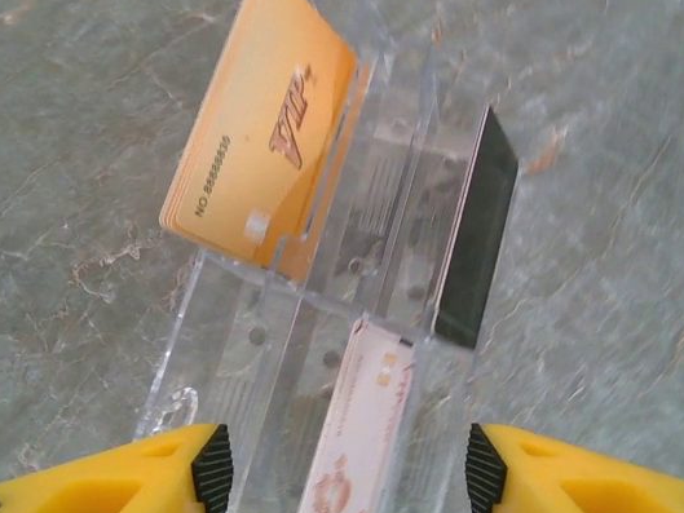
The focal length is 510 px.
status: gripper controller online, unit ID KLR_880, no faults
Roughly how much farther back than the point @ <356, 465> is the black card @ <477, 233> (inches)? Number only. 1.6
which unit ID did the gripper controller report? The controller reported unit ID KLR_880.
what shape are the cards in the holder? Rectangular with rounded corners
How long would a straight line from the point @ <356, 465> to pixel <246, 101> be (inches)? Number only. 4.9
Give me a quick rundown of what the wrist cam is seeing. A clear holder with several compartments sits on a grey, marbled surface. It has a stack of gold VIP cards, a dark card and some pale pink cards in separate slots. Two yellow gripper fingers with black ridged pads come in from the bottom corners.
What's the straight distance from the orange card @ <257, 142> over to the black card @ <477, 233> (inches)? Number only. 4.0
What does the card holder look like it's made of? It looks like clear plastic, probably acrylic.
